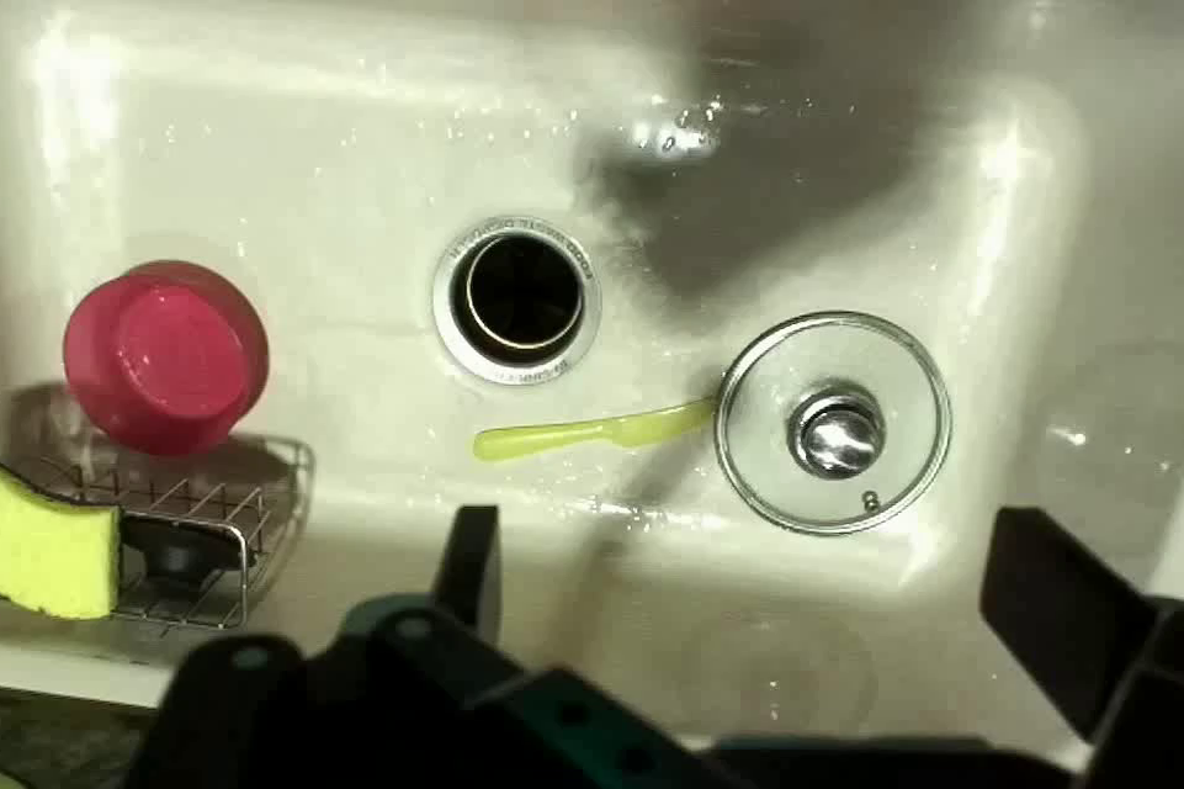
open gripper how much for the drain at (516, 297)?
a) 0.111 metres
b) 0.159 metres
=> a)
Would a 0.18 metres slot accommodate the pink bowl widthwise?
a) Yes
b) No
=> a)
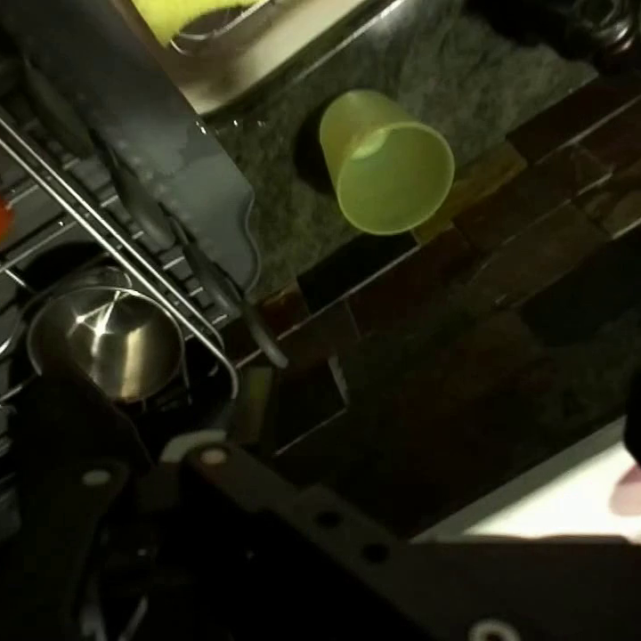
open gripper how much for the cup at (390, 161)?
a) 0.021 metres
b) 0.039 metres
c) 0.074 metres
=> c)
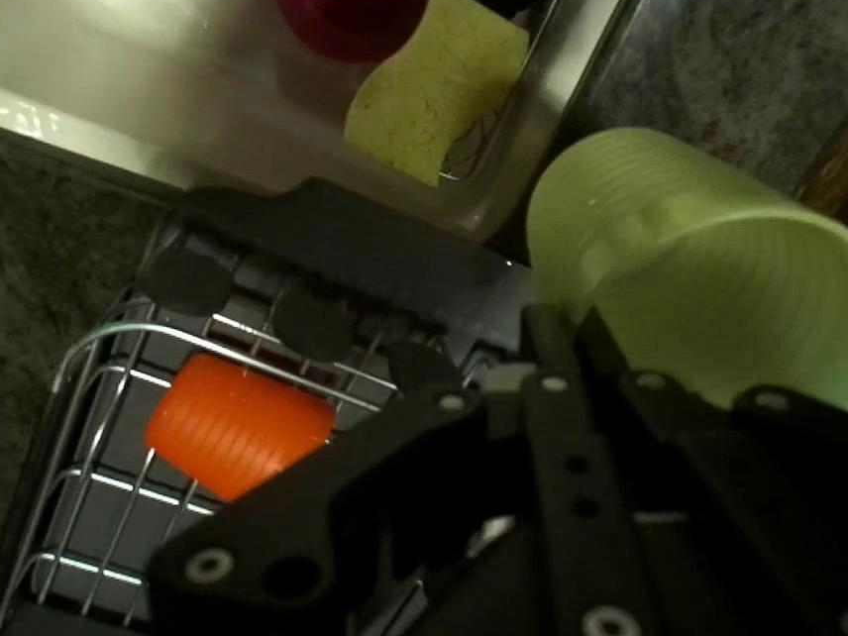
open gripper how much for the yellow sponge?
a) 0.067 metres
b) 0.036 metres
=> a)
